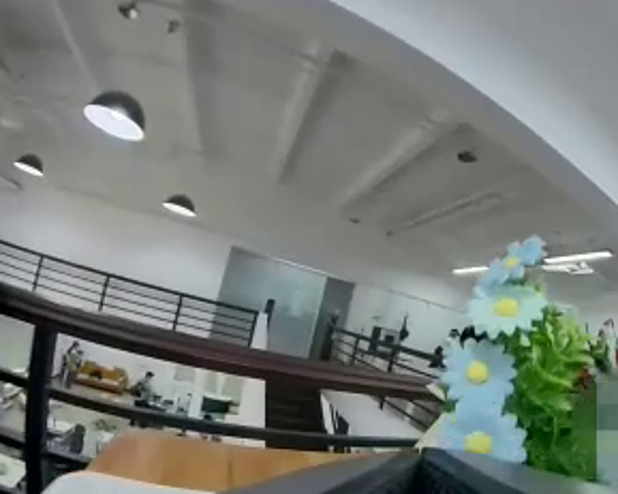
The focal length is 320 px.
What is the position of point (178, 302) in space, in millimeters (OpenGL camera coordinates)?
(-2344, -929, -5877)

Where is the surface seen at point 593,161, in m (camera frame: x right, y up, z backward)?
(1.405, 0.514, -1.231)

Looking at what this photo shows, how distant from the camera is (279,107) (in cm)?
419.9

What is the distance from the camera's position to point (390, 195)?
512.9 centimetres

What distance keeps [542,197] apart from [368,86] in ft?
8.48

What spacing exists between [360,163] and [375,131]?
0.86 meters

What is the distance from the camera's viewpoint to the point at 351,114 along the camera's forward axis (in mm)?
3815

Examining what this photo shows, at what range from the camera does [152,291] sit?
5.82 metres

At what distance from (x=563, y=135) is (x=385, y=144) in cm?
304.4

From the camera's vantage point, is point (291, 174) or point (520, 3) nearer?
point (520, 3)

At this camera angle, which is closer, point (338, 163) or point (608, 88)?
point (608, 88)

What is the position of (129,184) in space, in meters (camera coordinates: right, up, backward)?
(-3.182, 1.119, -5.805)

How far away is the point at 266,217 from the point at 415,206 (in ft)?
9.03

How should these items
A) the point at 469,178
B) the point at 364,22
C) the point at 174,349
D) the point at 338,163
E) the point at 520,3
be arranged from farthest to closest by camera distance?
the point at 338,163, the point at 469,178, the point at 520,3, the point at 364,22, the point at 174,349

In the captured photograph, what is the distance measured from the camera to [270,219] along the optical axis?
627.4 cm

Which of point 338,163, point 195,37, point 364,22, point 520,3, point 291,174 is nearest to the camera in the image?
point 364,22

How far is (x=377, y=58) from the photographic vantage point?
1.14 metres

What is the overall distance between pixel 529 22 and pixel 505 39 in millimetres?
332

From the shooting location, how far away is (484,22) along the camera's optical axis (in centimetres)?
117.7

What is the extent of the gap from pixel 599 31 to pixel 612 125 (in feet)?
2.67

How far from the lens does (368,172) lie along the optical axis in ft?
16.05

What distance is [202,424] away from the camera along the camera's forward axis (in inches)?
30.67

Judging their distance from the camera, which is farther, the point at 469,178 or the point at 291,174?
the point at 291,174
